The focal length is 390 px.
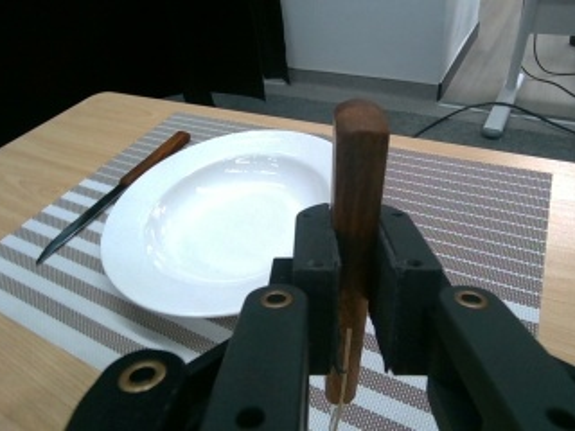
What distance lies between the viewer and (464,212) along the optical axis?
1.023 ft

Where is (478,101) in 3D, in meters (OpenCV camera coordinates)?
(0.806, -0.481, 1.584)

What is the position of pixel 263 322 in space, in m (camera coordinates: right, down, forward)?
(-0.004, 0.018, 0.065)

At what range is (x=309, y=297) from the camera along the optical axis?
0.251 feet

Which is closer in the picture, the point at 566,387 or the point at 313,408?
the point at 566,387

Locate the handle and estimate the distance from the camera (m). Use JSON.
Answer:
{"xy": [360, 162], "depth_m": 0.082}

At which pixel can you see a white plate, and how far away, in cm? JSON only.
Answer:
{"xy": [205, 225], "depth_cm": 34.6}

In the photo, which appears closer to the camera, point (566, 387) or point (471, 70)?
point (566, 387)

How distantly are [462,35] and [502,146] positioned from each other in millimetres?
664

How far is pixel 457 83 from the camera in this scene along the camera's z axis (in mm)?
1720

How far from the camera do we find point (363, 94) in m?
1.759

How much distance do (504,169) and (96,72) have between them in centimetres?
133.0

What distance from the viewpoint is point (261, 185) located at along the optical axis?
370 mm

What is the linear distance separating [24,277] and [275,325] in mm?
357

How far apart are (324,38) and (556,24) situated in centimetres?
89.9

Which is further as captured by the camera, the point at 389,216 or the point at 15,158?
the point at 15,158

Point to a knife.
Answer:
(110,198)

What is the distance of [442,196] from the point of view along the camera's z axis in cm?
33.0

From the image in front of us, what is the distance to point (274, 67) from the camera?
1939 millimetres

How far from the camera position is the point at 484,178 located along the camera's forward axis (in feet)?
1.108
